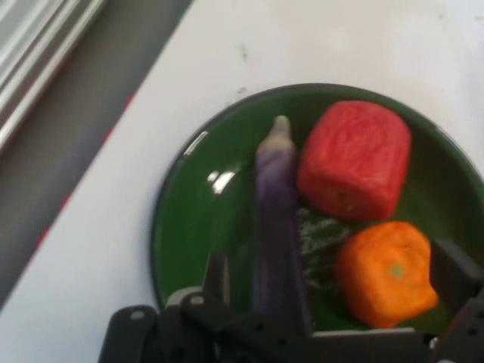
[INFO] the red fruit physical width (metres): 0.06
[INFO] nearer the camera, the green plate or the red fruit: red fruit
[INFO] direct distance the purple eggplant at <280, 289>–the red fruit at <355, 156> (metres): 0.09
